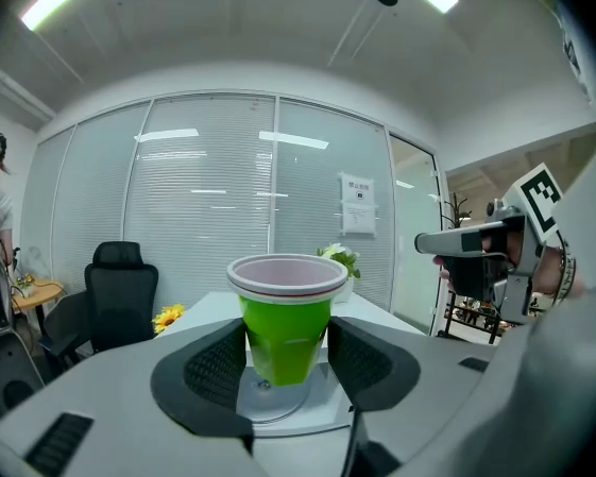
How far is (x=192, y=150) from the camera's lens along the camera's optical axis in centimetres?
96.3

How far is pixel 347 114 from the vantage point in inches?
51.67

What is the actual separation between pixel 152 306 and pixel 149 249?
0.402 meters

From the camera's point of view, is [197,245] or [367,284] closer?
[197,245]

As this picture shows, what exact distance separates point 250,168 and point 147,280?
105.0 centimetres

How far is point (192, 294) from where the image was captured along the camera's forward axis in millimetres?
946

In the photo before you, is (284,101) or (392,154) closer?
(284,101)

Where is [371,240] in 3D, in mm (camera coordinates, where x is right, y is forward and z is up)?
(628, 1324, -17)

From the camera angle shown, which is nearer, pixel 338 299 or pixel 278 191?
pixel 338 299

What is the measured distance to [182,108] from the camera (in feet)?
3.044

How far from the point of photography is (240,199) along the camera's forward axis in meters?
1.053

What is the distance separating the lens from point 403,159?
154.0 centimetres

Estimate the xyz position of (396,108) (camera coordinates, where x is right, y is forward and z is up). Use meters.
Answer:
(1.265, 1.535, 1.615)

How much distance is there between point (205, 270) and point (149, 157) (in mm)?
993

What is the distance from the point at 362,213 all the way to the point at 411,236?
727mm

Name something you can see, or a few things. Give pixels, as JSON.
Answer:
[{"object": "green cup", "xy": [286, 331]}]

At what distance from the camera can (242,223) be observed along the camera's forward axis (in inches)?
41.48

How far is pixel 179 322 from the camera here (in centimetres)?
23.1
